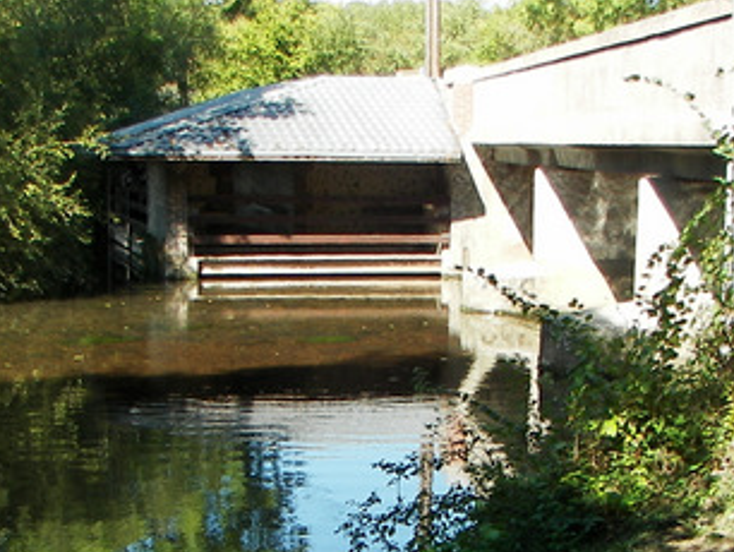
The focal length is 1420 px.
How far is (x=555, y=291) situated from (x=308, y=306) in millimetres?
4368

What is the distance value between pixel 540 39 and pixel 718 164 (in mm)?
34266

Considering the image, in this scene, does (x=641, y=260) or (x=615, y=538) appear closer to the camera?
(x=615, y=538)

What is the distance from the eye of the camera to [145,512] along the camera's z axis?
34.8ft

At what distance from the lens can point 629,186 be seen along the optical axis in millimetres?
24102

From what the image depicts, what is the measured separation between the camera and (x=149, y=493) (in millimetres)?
11201

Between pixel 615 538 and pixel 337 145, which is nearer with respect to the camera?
pixel 615 538

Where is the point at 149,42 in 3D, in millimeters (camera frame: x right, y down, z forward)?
(-4868, -5212, 32395)

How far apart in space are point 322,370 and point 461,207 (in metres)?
11.3

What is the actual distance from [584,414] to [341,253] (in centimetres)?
1987

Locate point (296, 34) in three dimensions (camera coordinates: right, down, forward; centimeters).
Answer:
(-206, -695, 4199)

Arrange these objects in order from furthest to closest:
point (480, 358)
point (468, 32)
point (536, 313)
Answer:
point (468, 32)
point (480, 358)
point (536, 313)

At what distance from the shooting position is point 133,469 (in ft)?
39.6

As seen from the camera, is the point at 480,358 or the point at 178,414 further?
the point at 480,358

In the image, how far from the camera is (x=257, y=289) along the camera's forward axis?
26.9 meters

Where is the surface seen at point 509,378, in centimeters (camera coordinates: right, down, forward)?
(167, 120, 1665)

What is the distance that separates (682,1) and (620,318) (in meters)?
29.0

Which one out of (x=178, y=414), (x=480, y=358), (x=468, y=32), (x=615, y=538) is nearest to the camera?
(x=615, y=538)

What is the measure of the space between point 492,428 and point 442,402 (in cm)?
580

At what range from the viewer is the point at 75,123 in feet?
92.2

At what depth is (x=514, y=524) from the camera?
27.4ft

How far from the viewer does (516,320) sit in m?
22.7

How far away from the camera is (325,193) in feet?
98.9
